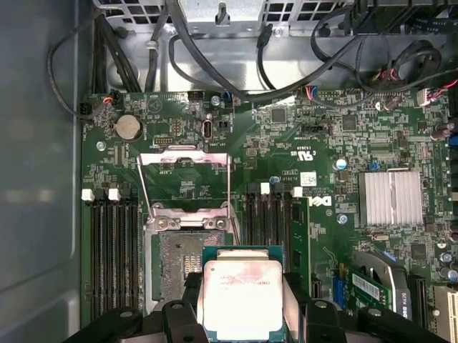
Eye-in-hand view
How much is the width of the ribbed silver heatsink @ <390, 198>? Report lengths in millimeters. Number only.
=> 47
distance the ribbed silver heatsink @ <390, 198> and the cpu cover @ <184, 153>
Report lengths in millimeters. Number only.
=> 164
